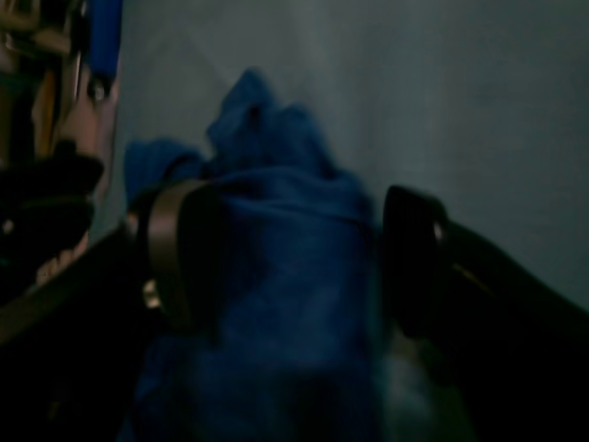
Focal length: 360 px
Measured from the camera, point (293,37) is 0.19 m away.
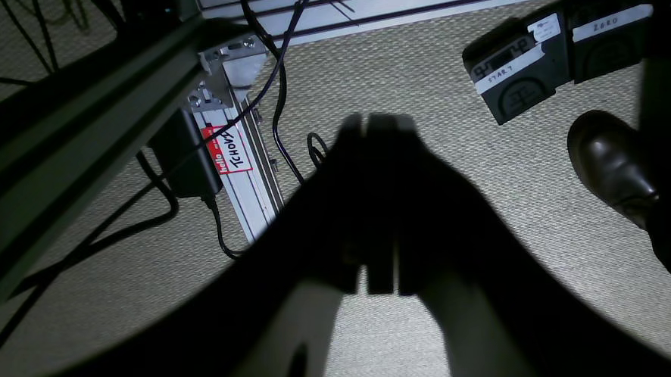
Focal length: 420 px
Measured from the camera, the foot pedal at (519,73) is 0.56 m away.
